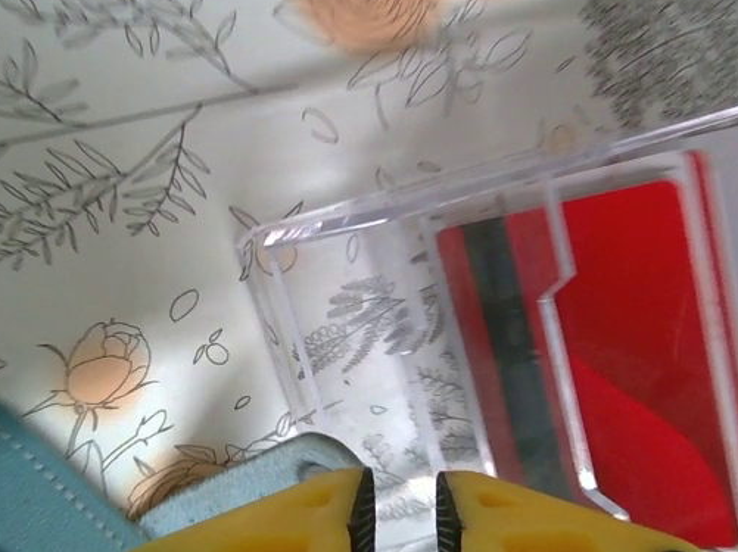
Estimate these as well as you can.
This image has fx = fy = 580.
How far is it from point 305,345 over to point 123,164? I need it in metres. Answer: 0.059 metres
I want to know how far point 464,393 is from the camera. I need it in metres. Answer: 0.166 metres
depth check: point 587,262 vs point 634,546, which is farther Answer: point 587,262
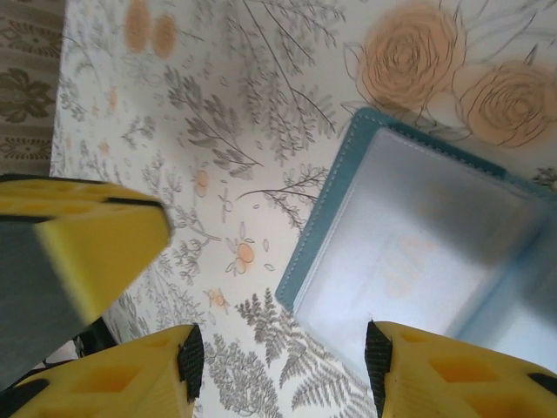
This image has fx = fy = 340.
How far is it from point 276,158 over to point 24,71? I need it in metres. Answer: 0.397 metres
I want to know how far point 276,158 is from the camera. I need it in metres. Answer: 0.178 metres
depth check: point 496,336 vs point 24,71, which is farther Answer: point 24,71
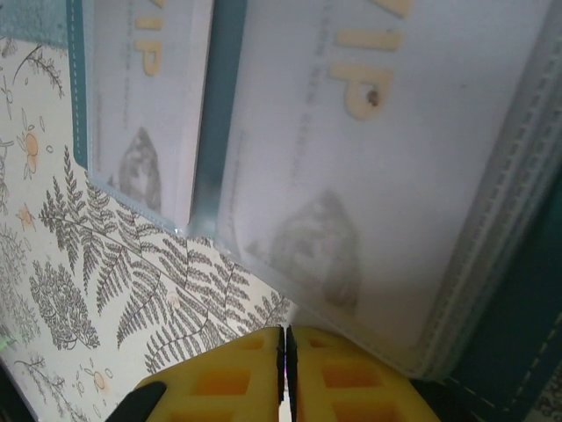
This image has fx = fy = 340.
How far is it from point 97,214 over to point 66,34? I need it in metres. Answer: 0.071 metres
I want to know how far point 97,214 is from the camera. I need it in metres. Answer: 0.142 metres
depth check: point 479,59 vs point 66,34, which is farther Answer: point 66,34
